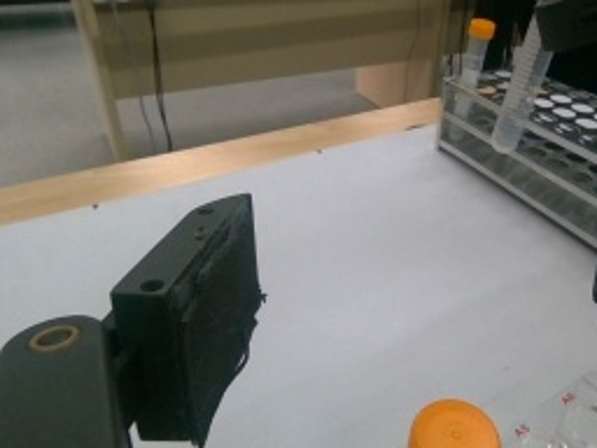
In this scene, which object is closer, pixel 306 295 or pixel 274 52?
pixel 306 295

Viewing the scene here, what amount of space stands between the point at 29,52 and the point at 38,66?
28.8cm

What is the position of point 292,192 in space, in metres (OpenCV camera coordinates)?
(-0.003, -0.027, 0.435)

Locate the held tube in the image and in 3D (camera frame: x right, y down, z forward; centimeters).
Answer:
(525,85), at (11.5, -7.1, 24.2)

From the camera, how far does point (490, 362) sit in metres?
0.276

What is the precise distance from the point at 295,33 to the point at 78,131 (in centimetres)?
107.0

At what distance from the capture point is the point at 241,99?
2.474 metres

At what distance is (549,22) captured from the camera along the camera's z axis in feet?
0.731

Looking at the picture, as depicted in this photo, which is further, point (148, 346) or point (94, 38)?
point (94, 38)

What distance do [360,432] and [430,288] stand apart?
117 mm

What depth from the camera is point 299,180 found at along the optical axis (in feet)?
1.476

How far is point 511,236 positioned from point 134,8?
1.361m

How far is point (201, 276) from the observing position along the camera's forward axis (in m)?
0.077

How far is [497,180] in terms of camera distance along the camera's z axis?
16.53 inches

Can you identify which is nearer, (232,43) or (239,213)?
(239,213)

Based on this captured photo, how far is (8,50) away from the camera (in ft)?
10.329

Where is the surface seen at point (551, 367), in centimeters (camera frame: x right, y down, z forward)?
(14.4, 8.2, 27.1)

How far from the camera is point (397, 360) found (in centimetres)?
28.3
